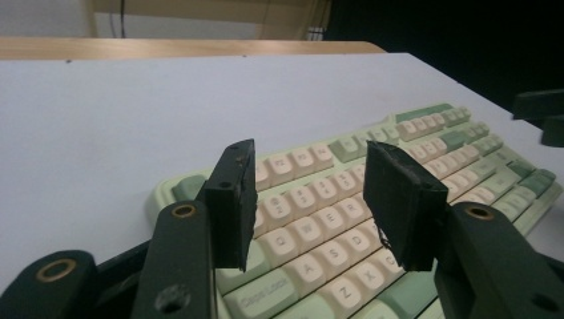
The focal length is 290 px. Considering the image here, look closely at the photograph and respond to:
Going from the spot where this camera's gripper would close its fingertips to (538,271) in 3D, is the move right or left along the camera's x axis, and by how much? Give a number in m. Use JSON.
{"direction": "right", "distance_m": 0.037}

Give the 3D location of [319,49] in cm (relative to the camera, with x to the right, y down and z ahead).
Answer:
(6.8, -19.8, 51.8)

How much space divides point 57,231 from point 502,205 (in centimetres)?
31.2

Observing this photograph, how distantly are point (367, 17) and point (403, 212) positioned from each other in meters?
1.190

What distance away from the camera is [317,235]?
0.162m

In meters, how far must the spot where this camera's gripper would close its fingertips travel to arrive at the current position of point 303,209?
0.066

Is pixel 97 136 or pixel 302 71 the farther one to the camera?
pixel 302 71

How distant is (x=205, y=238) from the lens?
0.205ft

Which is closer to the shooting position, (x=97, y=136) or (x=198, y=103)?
(x=97, y=136)

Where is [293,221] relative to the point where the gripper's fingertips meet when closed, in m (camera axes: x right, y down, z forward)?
(-0.003, 0.034, 0.058)

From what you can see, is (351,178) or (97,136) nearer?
(351,178)

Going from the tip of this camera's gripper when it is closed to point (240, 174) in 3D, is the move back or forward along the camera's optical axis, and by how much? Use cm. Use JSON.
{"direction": "back", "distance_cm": 3.1}

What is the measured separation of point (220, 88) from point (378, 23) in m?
0.938

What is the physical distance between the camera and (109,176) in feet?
0.643

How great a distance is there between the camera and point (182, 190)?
0.502ft

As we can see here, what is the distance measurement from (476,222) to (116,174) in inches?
8.18

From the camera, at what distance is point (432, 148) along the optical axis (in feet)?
0.857

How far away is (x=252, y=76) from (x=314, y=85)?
8.4 centimetres

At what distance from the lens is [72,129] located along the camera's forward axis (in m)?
0.220

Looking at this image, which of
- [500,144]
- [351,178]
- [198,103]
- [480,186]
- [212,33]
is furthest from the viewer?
[212,33]

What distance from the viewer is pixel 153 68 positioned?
1.028 feet

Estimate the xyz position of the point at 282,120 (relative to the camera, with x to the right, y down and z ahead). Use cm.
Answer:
(0.1, -4.1, 29.9)

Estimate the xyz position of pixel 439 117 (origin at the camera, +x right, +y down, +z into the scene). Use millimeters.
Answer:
(167, -45, 304)

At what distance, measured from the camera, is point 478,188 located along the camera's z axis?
240mm

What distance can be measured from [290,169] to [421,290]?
3.97 inches

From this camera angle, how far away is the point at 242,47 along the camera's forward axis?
1.403 feet

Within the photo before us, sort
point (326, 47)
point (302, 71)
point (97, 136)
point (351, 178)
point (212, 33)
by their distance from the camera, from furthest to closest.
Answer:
point (212, 33) > point (326, 47) > point (302, 71) > point (97, 136) > point (351, 178)
